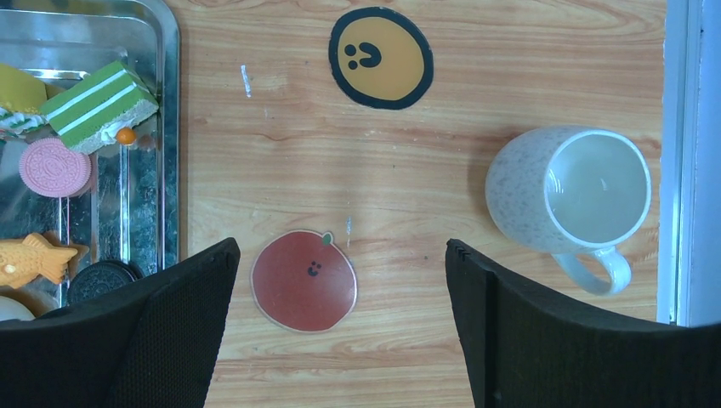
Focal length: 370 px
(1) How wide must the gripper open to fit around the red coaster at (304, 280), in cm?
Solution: The red coaster at (304, 280): about 8.0 centimeters.
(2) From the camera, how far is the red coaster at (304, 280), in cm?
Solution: Roughly 30.0 centimeters.
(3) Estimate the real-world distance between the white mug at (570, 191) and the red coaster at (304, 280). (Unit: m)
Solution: Roughly 0.232 meters in a straight line.
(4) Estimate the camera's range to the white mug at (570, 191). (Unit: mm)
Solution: Estimated at 301 millimeters.
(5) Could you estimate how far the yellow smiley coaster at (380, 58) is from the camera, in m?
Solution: Estimated at 0.303 meters.
